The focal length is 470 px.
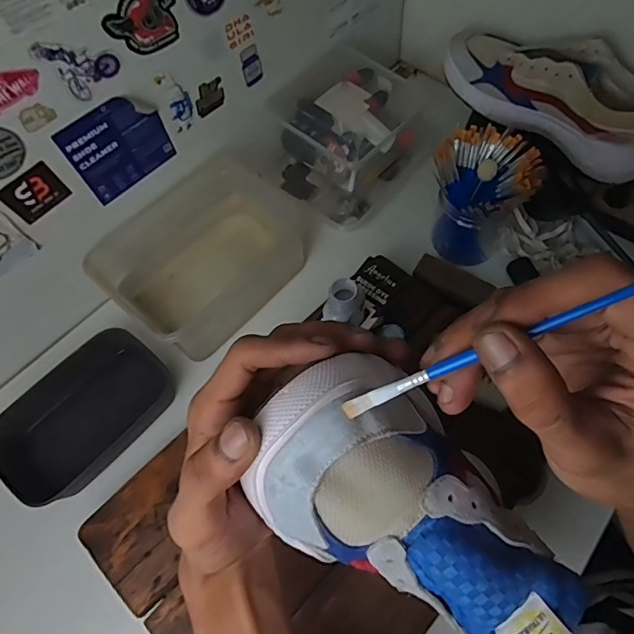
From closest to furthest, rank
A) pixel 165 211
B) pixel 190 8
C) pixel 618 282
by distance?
pixel 618 282 → pixel 190 8 → pixel 165 211

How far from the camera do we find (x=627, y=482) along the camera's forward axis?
178 millimetres

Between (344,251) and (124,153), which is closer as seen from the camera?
(124,153)

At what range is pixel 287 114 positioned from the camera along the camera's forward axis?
24.60 inches

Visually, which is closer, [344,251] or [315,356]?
[315,356]

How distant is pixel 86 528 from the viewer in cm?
47.9

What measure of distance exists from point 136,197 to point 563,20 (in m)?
0.572

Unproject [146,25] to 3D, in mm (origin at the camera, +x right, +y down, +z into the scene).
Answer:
(-154, -267, 437)

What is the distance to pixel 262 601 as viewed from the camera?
0.299m

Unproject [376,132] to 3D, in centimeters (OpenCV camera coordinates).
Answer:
(7.7, -23.4, 58.2)

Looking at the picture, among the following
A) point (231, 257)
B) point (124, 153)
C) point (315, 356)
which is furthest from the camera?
point (231, 257)

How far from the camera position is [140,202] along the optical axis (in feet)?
1.858

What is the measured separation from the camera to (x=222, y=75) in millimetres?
535

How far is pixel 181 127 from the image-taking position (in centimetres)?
53.6

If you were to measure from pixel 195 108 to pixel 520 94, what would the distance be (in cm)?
38.5

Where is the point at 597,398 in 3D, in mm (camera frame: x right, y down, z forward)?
(110, 32, 177)

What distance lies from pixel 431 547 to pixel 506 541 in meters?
0.048

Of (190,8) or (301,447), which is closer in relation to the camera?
(301,447)

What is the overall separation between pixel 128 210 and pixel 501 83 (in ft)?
1.549

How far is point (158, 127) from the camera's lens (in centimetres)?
51.6

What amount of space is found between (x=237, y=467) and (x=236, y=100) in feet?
1.603

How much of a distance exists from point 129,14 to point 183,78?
84 millimetres

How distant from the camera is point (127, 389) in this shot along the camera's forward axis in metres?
0.573
